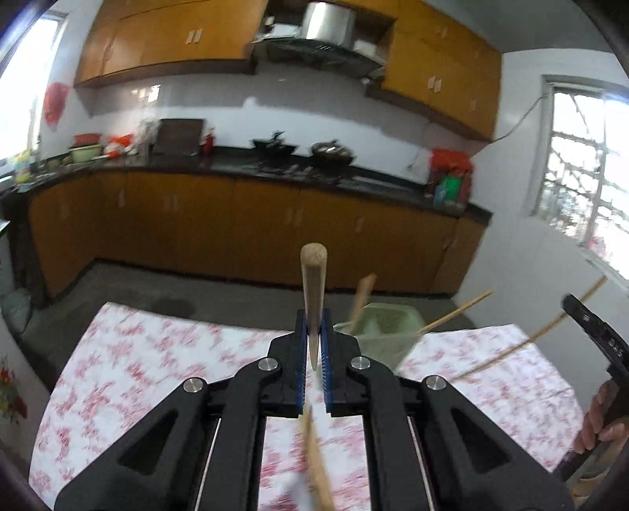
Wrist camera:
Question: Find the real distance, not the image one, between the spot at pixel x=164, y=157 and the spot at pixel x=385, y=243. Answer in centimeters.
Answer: 168.5 centimeters

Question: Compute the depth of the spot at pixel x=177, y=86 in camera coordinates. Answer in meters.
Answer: 1.372 meters

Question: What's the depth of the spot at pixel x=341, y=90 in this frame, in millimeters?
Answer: 1589 millimeters

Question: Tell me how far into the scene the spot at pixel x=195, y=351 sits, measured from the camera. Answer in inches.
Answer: 14.4 inches

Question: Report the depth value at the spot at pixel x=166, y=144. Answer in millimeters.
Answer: 1508 millimeters

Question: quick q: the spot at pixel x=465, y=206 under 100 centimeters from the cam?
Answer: no

